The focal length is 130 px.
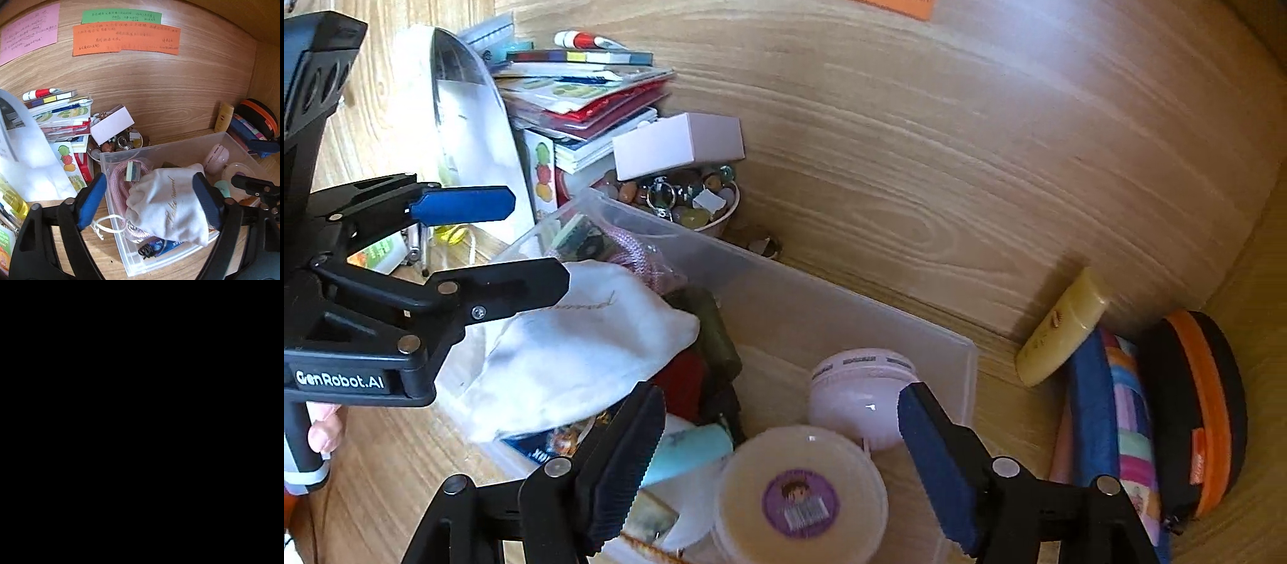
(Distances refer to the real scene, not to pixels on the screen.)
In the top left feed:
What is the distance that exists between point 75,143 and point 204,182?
0.167 metres

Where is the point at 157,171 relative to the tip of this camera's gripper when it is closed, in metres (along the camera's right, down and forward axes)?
(0.011, 0.004, 0.024)

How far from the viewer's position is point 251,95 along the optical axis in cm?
32.6

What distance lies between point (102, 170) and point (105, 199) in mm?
81

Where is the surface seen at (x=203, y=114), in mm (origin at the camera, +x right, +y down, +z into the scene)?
(187, -76, 357)

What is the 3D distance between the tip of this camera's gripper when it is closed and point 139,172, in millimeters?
31

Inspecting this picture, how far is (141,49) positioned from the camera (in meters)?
0.211

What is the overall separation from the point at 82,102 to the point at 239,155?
0.986 feet

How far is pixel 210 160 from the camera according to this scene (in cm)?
22.0

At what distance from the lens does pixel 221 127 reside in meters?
0.348

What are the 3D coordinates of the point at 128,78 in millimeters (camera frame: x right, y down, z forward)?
(-23, -122, 243)

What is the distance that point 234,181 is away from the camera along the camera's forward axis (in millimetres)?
118

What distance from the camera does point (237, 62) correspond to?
0.871ft

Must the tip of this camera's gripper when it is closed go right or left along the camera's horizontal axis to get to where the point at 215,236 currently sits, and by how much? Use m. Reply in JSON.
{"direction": "right", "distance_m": 0.070}

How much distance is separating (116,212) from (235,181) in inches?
5.46

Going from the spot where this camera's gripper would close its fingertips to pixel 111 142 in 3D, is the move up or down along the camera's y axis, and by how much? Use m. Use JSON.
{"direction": "up", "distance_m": 0.030}

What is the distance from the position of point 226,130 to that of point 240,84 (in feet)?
0.567

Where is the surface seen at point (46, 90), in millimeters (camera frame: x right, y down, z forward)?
(-170, -88, 184)

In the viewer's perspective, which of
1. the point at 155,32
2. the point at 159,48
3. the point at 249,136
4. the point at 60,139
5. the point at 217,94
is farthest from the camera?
the point at 217,94

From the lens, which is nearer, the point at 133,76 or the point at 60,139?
the point at 60,139

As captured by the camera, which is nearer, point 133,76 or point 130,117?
point 130,117

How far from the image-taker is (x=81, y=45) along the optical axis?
0.174m

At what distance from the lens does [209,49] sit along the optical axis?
0.763 feet

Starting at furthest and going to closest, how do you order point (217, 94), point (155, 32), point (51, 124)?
point (217, 94)
point (155, 32)
point (51, 124)

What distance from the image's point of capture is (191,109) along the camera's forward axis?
1.095 ft

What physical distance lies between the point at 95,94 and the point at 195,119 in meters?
0.278

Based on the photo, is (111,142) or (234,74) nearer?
(111,142)
